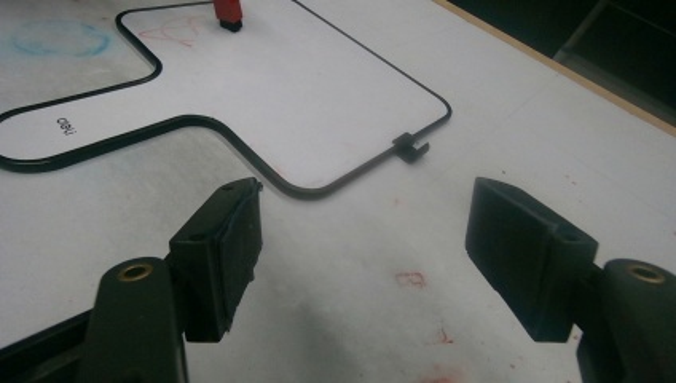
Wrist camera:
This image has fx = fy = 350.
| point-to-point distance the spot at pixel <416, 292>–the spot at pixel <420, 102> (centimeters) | 15.1 |
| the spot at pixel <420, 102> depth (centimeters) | 25.3 |
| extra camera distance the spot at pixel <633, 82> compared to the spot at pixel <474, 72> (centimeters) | 90.7 |
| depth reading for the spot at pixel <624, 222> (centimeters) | 22.4 |
